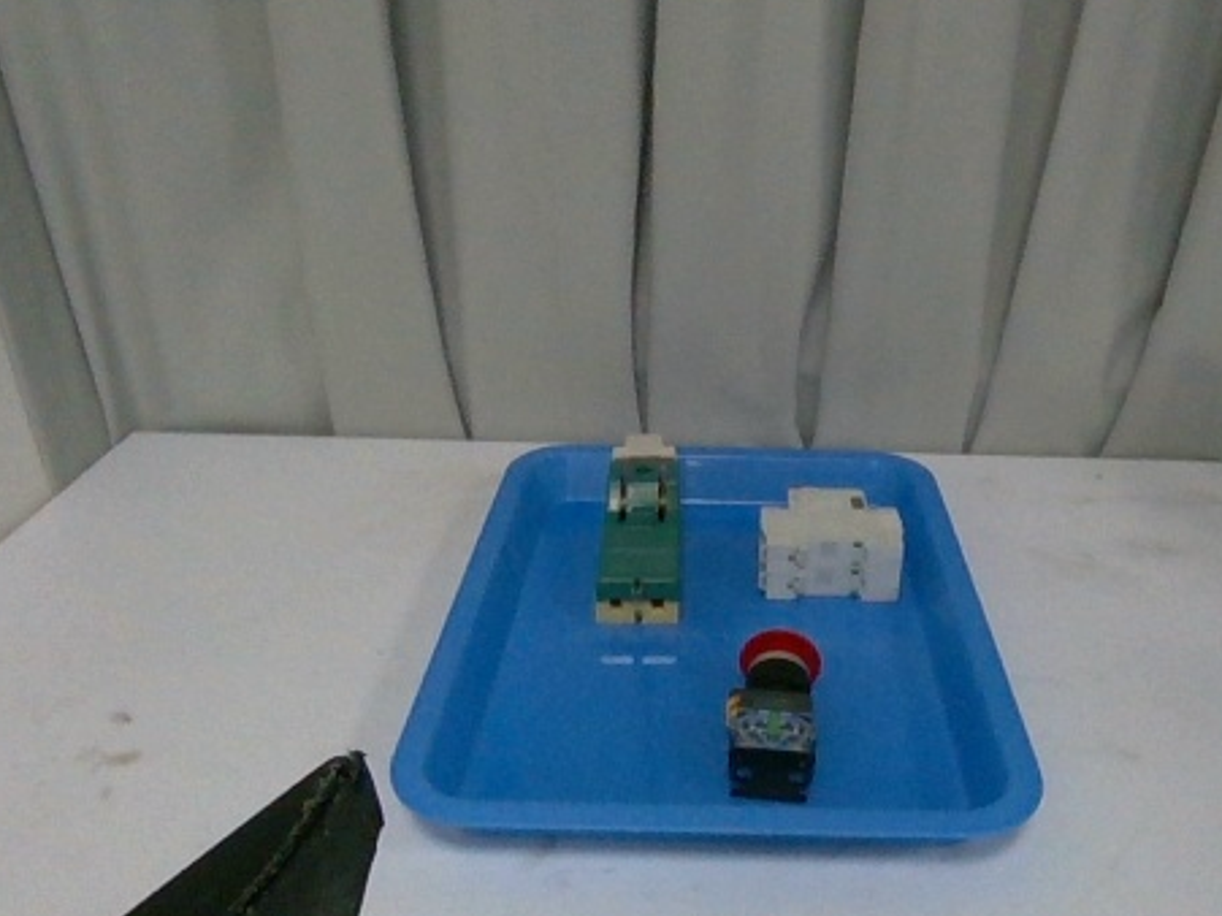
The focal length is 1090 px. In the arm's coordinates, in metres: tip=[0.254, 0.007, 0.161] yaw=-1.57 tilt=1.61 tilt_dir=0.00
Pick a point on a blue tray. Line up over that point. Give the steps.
Blue tray: pixel (554, 724)
Where the gripper would land: below the picture
Offset right in the picture ≈ -0.070 m
Offset up in the picture ≈ 0.325 m
Picture right, in the arm's axes = (cos(yaw), sin(yaw)) = (cos(-1.57), sin(-1.57)) = (0.001, -1.000)
Picture up, in the arm's axes = (-sin(yaw), cos(yaw)) = (1.000, 0.001)
Move = offset right × picture right + offset up × picture up = -0.070 × (0.001, -1.000) + 0.325 × (1.000, 0.001) = (0.325, 0.070) m
Target = tip + move = (0.254, 0.007) + (0.325, 0.070) = (0.579, 0.077) m
Distance to move = √(0.325² + 0.070²) = 0.332 m
Lined up before moving (within 0.02 m)? 0.332 ≥ 0.02, so no
